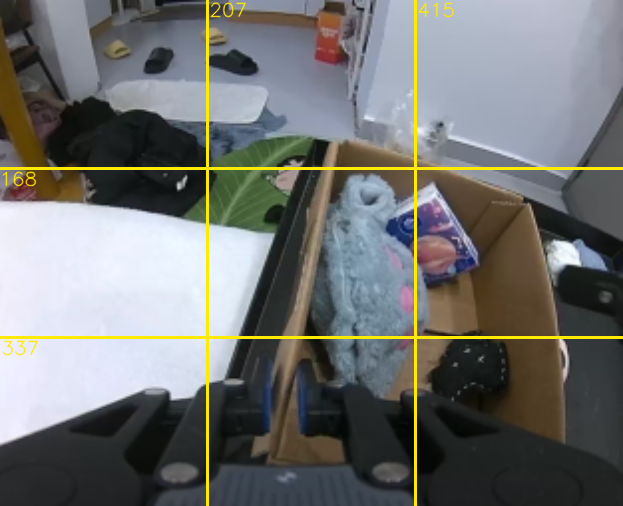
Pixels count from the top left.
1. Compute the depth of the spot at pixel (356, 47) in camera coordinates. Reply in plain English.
Seen from the camera, the spot at pixel (356, 47) lies at a depth of 129.0 cm.
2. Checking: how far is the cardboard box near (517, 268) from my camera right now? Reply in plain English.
The depth of the cardboard box near (517, 268) is 23.0 cm.
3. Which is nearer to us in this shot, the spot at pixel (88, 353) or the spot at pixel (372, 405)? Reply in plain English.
Comparing how far the spot at pixel (88, 353) and the spot at pixel (372, 405) are from the camera, the nearer is the spot at pixel (372, 405).
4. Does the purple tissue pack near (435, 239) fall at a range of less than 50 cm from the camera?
Yes.
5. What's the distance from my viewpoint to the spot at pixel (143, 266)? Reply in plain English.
The camera depth at the spot at pixel (143, 266) is 27.7 cm.
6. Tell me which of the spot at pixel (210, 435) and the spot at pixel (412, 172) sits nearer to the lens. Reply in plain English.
For the spot at pixel (210, 435) versus the spot at pixel (412, 172), closer to the camera is the spot at pixel (210, 435).
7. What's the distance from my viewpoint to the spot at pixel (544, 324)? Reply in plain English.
Looking through the camera, the spot at pixel (544, 324) is about 18.5 cm away.
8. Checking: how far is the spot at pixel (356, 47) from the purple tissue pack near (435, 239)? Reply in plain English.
The spot at pixel (356, 47) and the purple tissue pack near (435, 239) are 133.7 cm apart.
